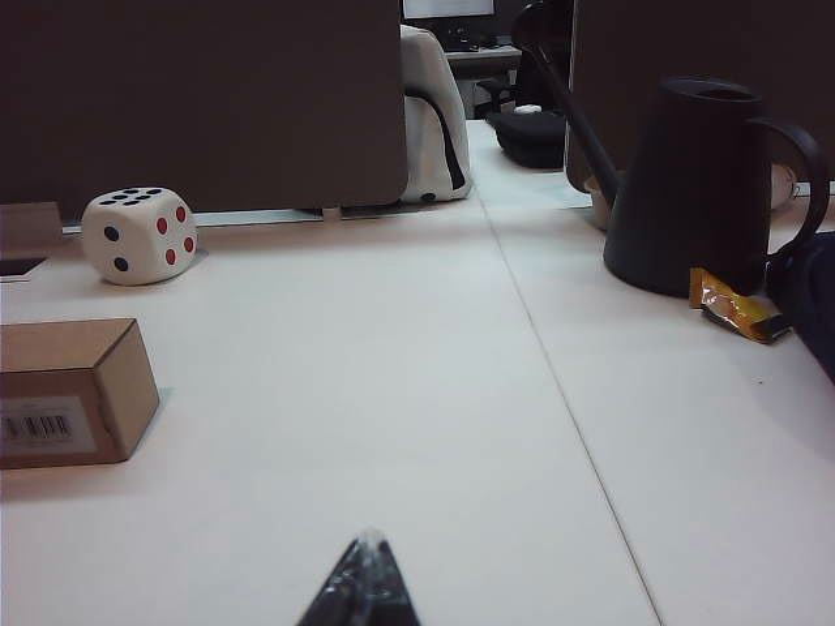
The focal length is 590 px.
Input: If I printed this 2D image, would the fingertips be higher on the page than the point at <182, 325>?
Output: No.
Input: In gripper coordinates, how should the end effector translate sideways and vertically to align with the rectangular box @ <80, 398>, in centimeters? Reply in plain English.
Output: Aligning the claw with the rectangular box @ <80, 398> in the gripper's own frame takes 19.3 cm left and 13.9 cm down.
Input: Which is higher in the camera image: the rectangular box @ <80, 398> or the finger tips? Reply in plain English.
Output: In the camera image, the rectangular box @ <80, 398> appears higher than the finger tips.
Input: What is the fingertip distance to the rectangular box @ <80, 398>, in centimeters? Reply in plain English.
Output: The Euclidean distance from the gripper fingertips to the rectangular box @ <80, 398> is 31.0 cm.
